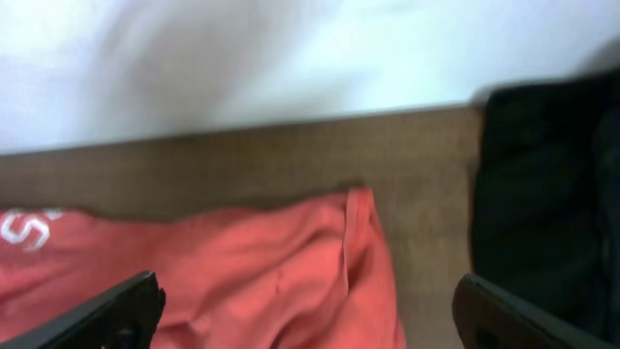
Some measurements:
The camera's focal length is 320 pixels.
what's the forward distance to the red cloth at <276, 277> from the fingertips along the tool axis
Reply in plain English.

108 millimetres in the pointing direction.

how far do the fingers have to go forward to get to the black garment at <545, 228>
Reply in plain English.

That'd be 107 millimetres.

left or right of the jaws: the red cloth at <276, 277>
Reply in plain English.

Should be left.

Which way to the black garment at <545, 228> from the tool tip, left or right? Reply in plain English.

Right, no doubt.

